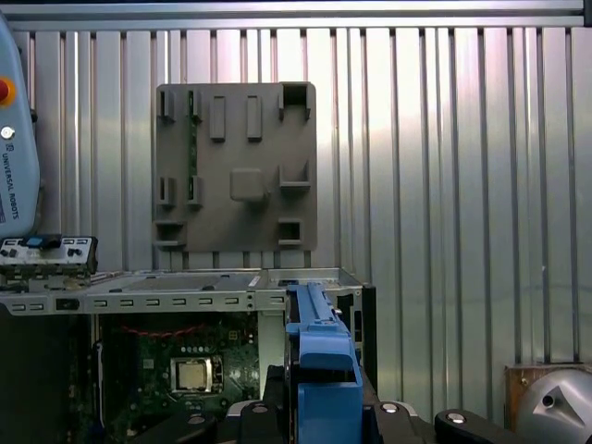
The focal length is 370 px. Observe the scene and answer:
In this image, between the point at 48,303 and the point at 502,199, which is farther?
the point at 502,199

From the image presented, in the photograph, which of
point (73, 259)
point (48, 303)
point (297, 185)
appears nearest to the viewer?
point (48, 303)

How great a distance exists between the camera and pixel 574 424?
40.7cm

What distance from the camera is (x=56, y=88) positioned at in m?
0.473

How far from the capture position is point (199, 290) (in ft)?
1.019

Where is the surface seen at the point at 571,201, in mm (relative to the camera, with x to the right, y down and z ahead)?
(370, -34, 487)

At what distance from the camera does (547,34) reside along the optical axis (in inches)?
19.20

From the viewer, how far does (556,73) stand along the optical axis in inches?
19.20

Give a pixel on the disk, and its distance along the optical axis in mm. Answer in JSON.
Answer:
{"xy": [319, 343], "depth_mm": 116}

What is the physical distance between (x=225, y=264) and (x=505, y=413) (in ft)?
1.381

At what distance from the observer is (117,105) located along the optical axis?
0.474m

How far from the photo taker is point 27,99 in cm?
44.2

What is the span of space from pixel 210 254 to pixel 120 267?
0.118 m

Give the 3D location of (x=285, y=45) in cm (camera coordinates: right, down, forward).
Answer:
(-1.5, -23.9, 48.1)

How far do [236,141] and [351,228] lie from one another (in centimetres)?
18.6

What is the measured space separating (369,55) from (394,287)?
308 millimetres

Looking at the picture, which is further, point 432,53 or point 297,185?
point 432,53

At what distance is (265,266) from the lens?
476 millimetres
